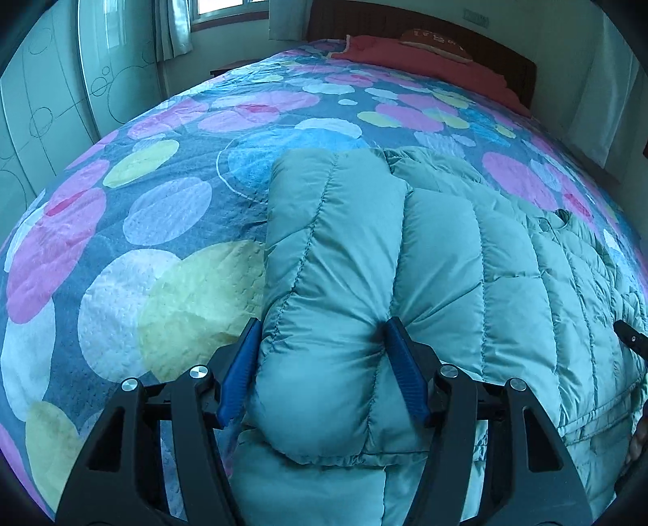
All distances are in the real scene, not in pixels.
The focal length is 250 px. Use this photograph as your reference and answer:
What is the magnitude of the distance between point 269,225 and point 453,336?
0.11 m

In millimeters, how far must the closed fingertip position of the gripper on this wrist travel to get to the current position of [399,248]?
59

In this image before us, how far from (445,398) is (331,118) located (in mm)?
344

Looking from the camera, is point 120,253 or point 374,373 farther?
point 120,253

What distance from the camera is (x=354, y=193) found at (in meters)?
0.14

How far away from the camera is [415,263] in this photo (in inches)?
4.92

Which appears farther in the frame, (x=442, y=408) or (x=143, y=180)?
(x=143, y=180)

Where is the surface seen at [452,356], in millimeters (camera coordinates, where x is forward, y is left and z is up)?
(96, -57, -42)

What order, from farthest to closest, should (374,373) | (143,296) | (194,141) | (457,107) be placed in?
(457,107), (194,141), (143,296), (374,373)

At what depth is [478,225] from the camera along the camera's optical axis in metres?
0.14

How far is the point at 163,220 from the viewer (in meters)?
0.16

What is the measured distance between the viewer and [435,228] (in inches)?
5.29

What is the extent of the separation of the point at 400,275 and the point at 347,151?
109mm

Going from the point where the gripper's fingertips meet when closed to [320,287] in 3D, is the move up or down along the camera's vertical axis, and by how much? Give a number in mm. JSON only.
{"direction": "up", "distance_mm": 23}

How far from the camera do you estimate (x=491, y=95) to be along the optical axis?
2.470ft

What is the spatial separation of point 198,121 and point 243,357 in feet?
1.14

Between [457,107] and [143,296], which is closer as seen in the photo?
[143,296]

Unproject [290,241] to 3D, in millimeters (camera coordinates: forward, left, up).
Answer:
(123, 17, 10)

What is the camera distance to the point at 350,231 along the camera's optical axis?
125 mm

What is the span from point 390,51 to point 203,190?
116.7cm

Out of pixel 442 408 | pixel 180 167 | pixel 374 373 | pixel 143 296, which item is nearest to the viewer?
pixel 442 408

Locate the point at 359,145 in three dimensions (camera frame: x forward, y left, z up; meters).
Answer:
(0.251, -0.039, 0.128)

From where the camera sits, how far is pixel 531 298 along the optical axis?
104 mm

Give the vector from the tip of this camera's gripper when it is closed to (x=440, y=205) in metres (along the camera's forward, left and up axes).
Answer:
(0.014, -0.074, 0.071)

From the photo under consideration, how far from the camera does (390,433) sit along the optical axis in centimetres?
7.8

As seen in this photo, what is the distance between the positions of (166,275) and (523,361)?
0.20 meters

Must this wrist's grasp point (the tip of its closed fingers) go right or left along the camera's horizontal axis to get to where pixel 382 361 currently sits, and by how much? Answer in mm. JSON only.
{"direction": "right", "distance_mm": 25}
